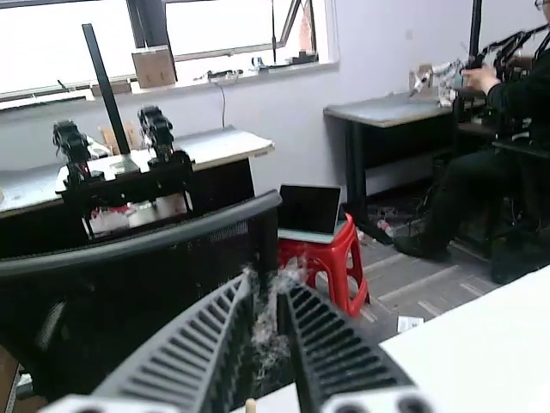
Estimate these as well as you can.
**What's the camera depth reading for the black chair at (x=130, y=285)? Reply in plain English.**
The black chair at (x=130, y=285) sits 0.52 m from the camera.

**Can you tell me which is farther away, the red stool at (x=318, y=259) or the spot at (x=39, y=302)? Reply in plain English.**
From the camera's viewpoint, the farther of the red stool at (x=318, y=259) and the spot at (x=39, y=302) is the red stool at (x=318, y=259).

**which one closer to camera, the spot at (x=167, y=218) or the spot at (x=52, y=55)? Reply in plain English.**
In the depth comparison of the spot at (x=167, y=218) and the spot at (x=52, y=55), the closer one is the spot at (x=167, y=218).

